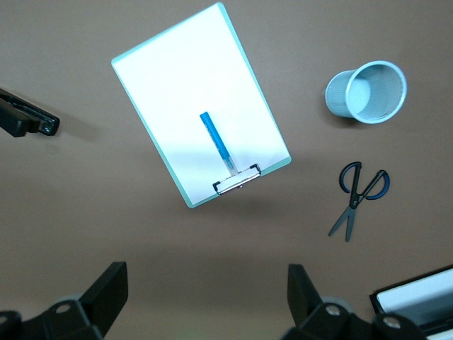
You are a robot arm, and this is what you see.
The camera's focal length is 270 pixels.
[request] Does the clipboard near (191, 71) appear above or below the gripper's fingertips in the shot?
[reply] above
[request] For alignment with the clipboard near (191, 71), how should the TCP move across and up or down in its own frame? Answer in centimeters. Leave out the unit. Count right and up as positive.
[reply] [-5.2, 19.9]
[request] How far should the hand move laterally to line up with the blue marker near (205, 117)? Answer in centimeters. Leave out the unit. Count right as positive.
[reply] -2.7
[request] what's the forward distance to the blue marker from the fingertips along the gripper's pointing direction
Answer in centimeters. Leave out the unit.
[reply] 34.8
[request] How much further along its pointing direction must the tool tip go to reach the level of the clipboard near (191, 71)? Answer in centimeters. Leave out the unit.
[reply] 35.0
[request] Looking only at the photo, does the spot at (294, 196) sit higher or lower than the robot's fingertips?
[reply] higher
